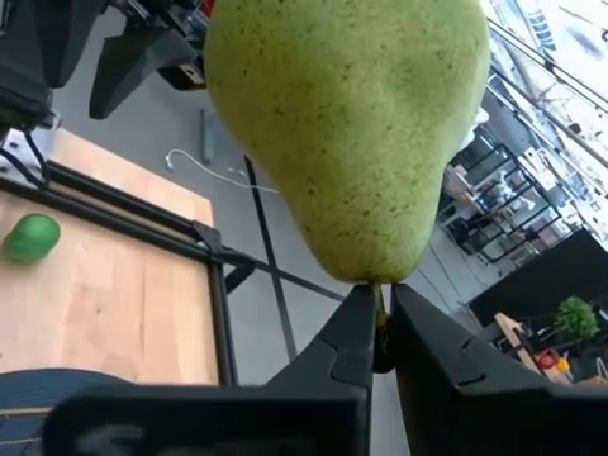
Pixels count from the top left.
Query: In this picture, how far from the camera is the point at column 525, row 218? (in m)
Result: It's 4.59 m away.
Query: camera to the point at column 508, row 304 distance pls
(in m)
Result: Close to 4.38 m.
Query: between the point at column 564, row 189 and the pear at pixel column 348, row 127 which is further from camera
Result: That would be the point at column 564, row 189.
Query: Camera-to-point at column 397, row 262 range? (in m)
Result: I'd estimate 0.10 m.
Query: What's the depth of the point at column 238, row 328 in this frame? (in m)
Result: Somewhere near 1.95 m.
